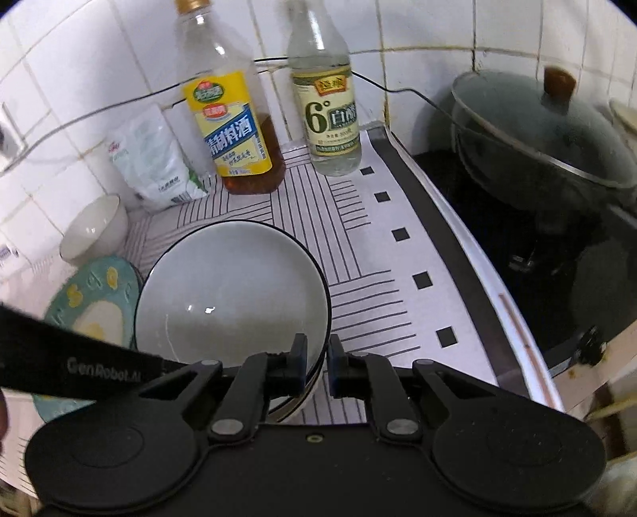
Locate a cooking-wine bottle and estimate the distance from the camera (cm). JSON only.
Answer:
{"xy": [235, 127], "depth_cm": 27.9}

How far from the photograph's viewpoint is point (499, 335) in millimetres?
199

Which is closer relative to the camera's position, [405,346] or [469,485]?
[469,485]

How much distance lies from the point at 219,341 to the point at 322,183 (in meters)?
0.235

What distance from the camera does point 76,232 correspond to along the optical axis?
331 millimetres

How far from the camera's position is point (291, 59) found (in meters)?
0.250

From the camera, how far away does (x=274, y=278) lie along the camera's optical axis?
7.09 inches

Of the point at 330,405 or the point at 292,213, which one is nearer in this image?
the point at 330,405

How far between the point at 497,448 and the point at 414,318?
7.32 inches

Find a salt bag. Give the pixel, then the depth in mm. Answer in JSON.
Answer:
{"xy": [151, 158], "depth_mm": 311}

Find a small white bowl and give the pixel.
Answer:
(95, 230)

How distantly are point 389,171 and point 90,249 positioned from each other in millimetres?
381

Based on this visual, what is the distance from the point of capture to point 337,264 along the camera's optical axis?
0.887 feet

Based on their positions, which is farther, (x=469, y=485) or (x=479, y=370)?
(x=479, y=370)

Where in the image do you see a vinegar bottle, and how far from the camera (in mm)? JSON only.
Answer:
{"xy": [330, 111], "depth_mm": 279}

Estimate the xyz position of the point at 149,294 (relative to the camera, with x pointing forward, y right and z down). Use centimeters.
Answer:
(15.7, -9.9, 1.3)

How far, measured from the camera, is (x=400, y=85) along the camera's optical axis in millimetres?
347

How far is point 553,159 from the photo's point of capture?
17.5 centimetres

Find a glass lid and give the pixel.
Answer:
[549, 139]

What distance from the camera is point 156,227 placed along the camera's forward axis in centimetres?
36.2

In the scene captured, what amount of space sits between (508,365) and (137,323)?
256mm

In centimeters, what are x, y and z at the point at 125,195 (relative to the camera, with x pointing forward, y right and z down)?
(38.9, -30.1, -12.2)
